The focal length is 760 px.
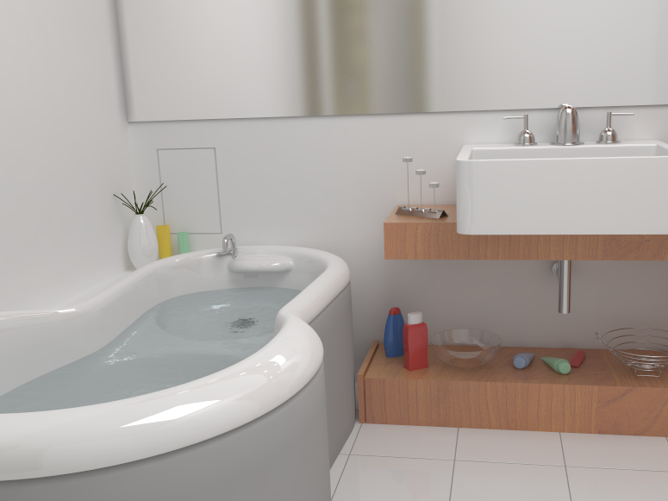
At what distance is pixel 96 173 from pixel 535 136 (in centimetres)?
155

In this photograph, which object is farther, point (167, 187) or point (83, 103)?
point (167, 187)

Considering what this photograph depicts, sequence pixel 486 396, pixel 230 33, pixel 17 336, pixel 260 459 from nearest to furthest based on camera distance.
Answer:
1. pixel 260 459
2. pixel 17 336
3. pixel 486 396
4. pixel 230 33

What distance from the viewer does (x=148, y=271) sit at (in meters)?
2.62

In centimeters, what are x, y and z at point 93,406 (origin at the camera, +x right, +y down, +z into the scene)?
(-40, 26, 127)

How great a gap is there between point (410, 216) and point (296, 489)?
127 centimetres

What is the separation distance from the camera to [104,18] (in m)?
2.79

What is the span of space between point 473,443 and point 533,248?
659 mm

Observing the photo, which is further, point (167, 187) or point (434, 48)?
point (167, 187)

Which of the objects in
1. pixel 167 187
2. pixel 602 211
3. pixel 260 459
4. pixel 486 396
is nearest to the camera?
pixel 260 459

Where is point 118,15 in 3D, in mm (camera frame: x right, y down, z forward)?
(-802, -873, 2878)

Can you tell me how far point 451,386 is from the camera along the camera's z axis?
8.37ft

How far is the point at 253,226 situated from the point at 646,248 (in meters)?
1.42

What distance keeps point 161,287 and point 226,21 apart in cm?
99

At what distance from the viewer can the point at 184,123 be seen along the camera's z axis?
2.93 meters

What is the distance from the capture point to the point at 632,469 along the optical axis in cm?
225

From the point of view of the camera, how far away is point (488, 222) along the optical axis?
7.28 feet

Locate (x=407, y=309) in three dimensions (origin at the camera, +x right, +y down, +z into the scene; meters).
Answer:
(0.28, 0.22, 2.90)

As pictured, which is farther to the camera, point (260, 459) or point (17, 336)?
point (17, 336)

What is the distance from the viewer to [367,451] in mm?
2447

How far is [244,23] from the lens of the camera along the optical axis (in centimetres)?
279

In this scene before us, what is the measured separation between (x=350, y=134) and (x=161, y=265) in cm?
82

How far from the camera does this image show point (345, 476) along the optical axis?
230 centimetres
